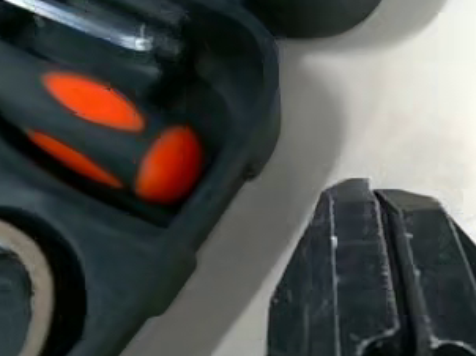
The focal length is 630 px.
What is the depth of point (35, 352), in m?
0.136
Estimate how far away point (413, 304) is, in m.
0.072
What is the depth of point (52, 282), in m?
0.145
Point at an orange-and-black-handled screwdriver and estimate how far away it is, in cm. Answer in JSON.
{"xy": [111, 137], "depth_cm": 16.4}
